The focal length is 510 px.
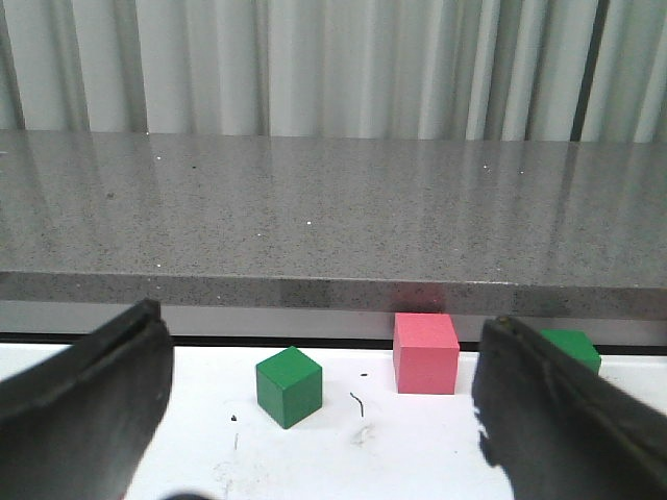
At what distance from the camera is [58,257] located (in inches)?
23.88

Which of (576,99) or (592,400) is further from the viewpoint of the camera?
(576,99)

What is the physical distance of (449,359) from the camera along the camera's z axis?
0.52 m

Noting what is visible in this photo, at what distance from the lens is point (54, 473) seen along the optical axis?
0.07 m

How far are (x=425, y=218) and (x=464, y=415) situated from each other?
29.3 cm

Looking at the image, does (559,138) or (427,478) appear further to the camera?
(559,138)

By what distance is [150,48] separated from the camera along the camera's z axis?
1086 millimetres

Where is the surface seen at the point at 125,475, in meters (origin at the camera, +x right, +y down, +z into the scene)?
(-0.038, 0.045, 0.093)

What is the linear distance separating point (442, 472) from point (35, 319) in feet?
1.59

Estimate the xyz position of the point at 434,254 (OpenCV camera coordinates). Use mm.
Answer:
(121, 34, 620)

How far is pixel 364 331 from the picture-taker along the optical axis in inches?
23.68

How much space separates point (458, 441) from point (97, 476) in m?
0.46

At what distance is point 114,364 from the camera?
0.276 feet

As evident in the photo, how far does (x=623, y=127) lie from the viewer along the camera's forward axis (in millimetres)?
1144

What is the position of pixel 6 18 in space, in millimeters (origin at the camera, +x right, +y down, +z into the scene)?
(-681, -434, 1067)

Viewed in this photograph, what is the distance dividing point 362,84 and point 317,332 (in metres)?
0.66

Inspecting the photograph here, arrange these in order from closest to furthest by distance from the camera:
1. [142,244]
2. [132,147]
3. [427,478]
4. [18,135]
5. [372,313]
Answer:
[427,478], [372,313], [142,244], [132,147], [18,135]

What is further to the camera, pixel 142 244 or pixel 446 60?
pixel 446 60

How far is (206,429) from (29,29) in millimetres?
996

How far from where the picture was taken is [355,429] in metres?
0.49

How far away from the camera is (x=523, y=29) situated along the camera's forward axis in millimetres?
1057

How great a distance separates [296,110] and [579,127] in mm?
630

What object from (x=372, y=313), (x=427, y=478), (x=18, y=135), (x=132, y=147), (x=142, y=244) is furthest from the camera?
(x=18, y=135)
